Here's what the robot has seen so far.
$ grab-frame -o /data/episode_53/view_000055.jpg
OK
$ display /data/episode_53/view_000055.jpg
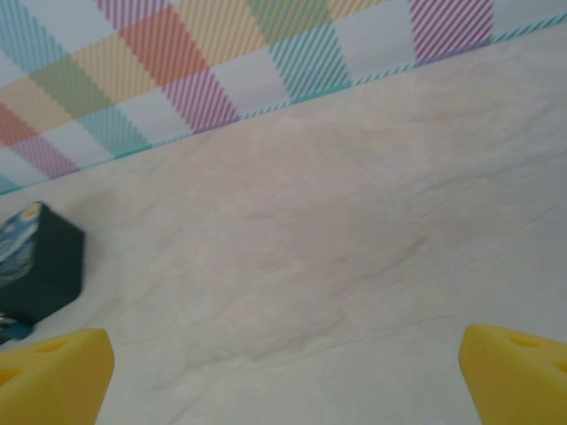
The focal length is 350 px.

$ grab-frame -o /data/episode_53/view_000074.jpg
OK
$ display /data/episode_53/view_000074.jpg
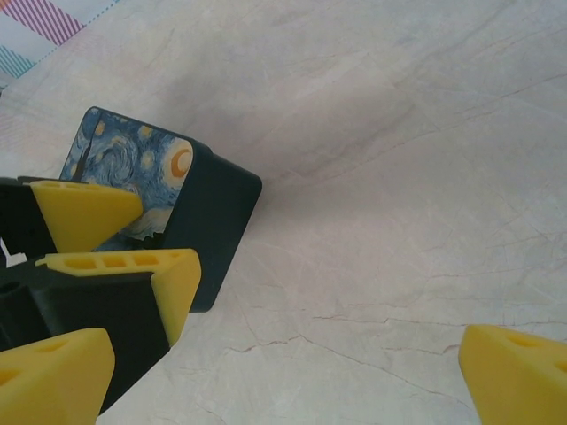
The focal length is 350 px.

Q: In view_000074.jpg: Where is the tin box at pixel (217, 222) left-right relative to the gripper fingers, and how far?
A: Left: 4.8 cm
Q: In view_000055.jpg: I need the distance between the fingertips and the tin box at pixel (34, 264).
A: Roughly 40.6 cm
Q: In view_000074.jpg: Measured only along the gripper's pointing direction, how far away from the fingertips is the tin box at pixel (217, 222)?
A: Roughly 15.9 cm
